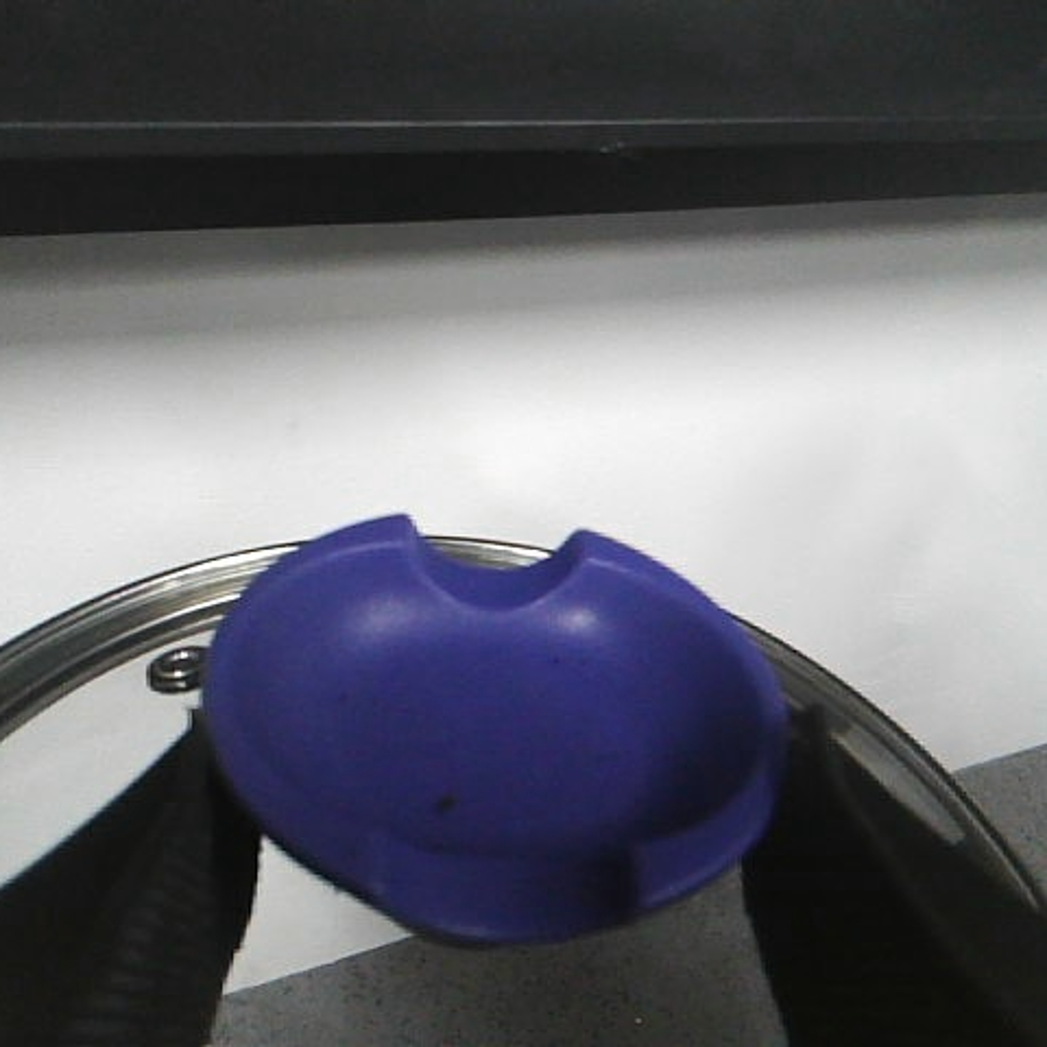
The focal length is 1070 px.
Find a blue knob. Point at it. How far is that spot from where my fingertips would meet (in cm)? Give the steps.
Where the fingertips would meet: pixel (510, 785), depth ≈ 11.6 cm
Blue knob: pixel (524, 753), depth ≈ 11.7 cm
Forward = object depth - fingertip depth = 11.7 - 11.6 = 0.1 cm
Right of the fingertips ≈ 0.2 cm
Down from the fingertips ≈ -0.3 cm
Straight-line distance = √(forward² + right² + down²) = √(0.1² + 0.2² + (-0.3)²) = 0.4 cm
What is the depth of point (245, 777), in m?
0.09
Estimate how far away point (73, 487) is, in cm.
29.8
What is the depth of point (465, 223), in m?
0.32
